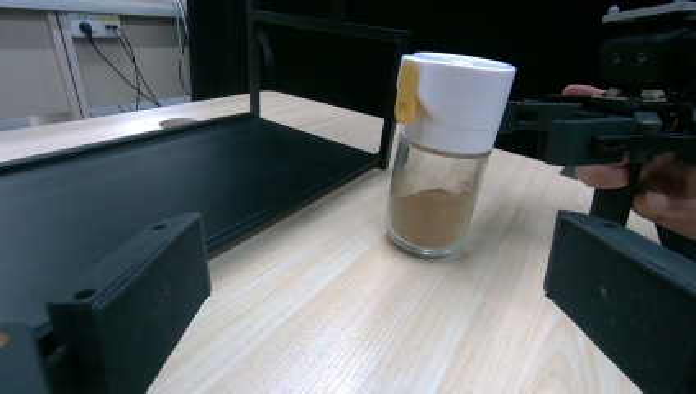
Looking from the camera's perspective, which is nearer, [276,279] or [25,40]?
[276,279]

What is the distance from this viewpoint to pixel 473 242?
0.265 metres

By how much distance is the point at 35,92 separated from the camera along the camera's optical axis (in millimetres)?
1287

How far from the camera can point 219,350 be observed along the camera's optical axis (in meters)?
0.163

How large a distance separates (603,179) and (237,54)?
136.6cm

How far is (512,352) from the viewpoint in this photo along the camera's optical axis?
179 millimetres

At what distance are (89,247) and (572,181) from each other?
1.464 ft

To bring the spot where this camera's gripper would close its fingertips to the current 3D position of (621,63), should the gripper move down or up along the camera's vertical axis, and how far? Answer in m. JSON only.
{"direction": "up", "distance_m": 0.089}

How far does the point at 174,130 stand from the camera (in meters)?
0.370

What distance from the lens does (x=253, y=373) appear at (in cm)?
15.4

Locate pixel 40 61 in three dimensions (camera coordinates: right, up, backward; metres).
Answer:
(-1.100, 0.486, -1.265)

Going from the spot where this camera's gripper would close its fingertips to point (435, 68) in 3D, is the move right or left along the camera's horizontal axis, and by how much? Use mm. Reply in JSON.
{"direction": "right", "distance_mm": 34}

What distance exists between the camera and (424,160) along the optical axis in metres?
0.204

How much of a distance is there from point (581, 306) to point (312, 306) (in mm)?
137

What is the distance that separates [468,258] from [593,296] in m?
0.171

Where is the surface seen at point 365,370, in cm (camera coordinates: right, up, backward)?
(0.8, -7.8, -16.1)

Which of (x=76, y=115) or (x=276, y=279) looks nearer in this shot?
(x=276, y=279)

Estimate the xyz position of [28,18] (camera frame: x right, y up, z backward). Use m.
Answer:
(-1.082, 0.606, -1.203)

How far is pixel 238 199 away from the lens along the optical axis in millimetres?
274

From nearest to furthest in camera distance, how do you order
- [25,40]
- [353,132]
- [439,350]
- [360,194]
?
[439,350]
[360,194]
[353,132]
[25,40]

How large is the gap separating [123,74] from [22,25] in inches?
13.58

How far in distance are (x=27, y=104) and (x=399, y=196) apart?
5.346 ft

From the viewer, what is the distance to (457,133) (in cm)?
19.0

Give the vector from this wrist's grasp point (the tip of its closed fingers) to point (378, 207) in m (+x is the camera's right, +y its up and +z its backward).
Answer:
(0.015, -0.001, -0.184)

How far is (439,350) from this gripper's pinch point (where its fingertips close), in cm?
9.8

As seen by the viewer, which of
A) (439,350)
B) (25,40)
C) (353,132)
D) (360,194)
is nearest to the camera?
(439,350)

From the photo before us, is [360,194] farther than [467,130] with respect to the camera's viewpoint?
Yes
